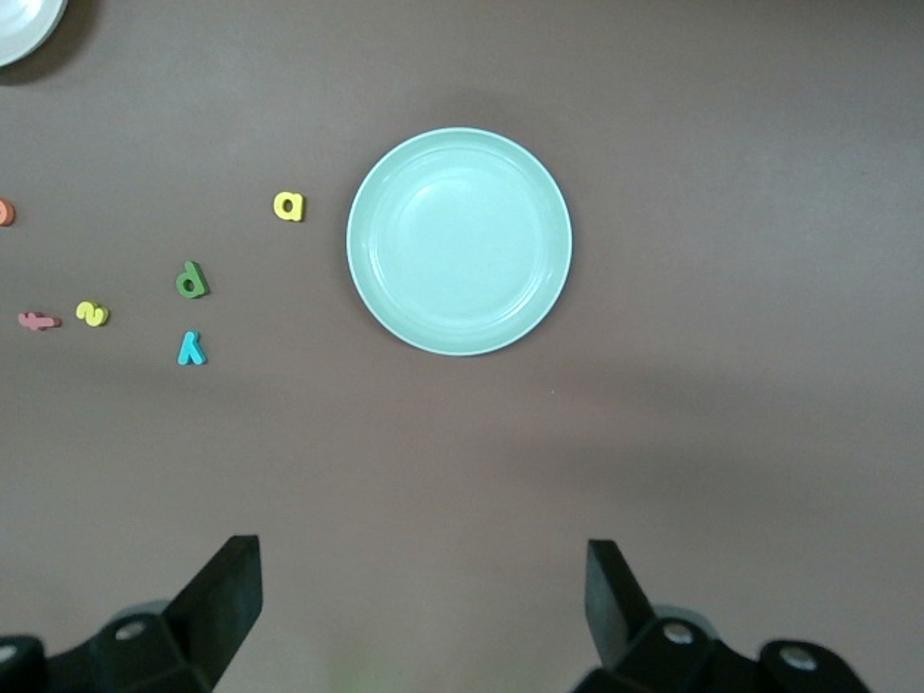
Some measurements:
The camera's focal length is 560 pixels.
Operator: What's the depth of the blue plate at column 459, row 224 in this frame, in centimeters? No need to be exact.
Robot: 51 cm from the camera.
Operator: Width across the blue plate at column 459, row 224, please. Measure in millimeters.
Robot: Somewhere near 198 mm.
